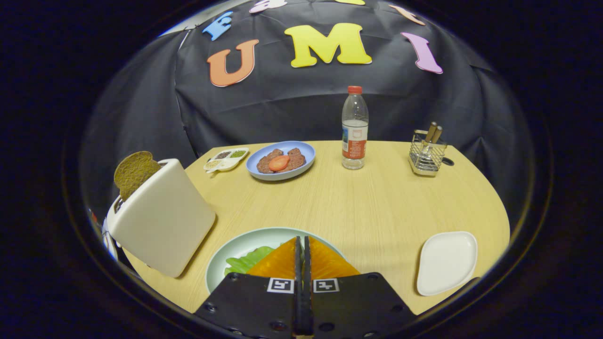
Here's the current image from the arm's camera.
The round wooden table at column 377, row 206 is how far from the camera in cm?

Somewhere near 26.4 cm.

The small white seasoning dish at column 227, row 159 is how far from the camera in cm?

Somewhere near 51.6 cm.

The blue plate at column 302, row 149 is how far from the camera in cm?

Somewhere near 49.7 cm.

